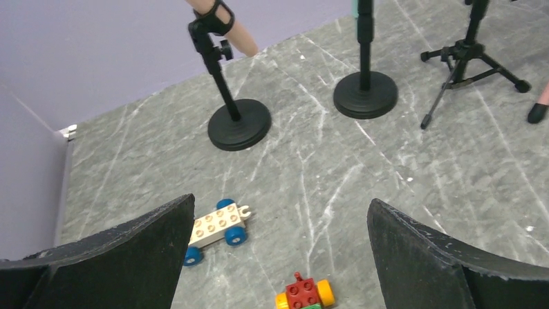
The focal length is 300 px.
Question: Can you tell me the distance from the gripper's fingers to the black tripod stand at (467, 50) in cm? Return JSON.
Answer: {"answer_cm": 41.2}

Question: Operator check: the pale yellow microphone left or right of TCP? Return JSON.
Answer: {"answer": "left"}

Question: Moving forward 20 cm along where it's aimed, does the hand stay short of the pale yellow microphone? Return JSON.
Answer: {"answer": true}

